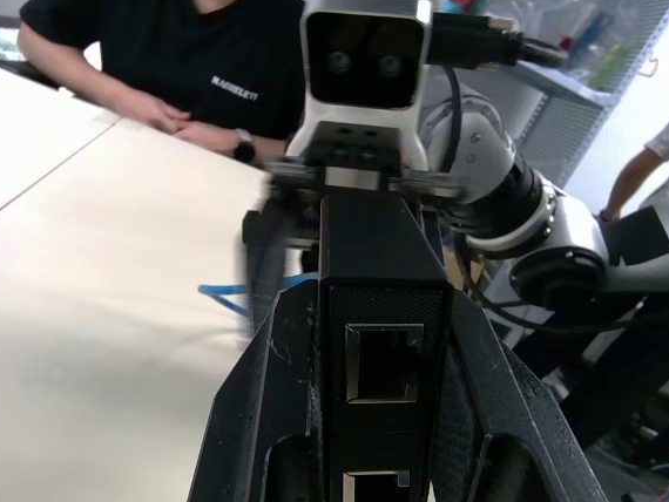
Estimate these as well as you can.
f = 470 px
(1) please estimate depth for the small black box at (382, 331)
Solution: 73 millimeters.
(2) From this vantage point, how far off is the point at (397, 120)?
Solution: 168 millimeters.
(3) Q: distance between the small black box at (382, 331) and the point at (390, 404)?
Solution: 13 millimeters.
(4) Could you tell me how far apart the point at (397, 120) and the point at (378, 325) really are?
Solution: 113 millimeters.
